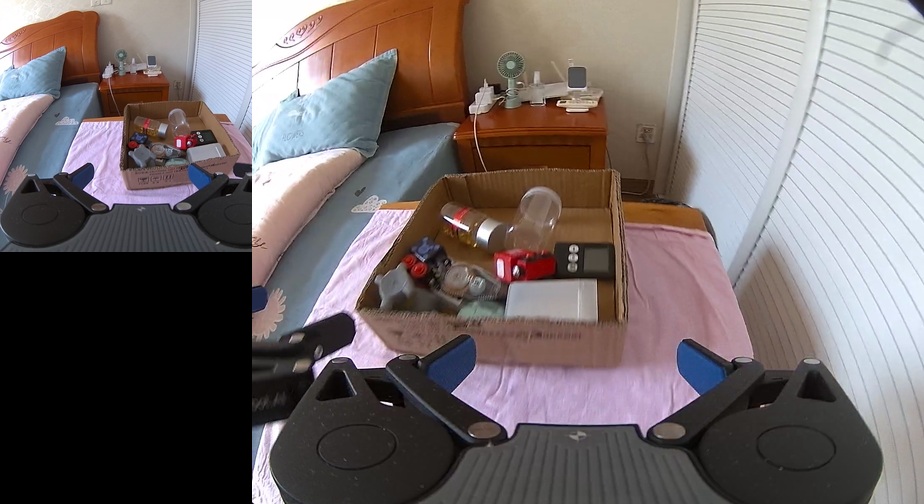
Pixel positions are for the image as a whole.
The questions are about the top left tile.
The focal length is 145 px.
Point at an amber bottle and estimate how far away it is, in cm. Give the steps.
Position in the image: (150, 127)
Opposite edges: (133, 123), (167, 131)
Apparent size = sqrt((167 - 133)^2 + (131 - 123)^2) = 35 px
Physical size: about 9.1 cm
Depth = focal length * physical size / apparent size = 145 * 9.1 / 35 = 37.7 cm
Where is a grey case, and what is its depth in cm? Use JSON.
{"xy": [204, 155], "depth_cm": 28.4}
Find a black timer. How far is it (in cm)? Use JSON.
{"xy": [206, 137], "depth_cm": 36.4}
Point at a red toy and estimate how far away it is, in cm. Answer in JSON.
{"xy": [184, 142], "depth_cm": 31.8}
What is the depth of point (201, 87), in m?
1.110
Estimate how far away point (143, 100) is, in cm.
97.7
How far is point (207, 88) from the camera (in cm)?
101.4
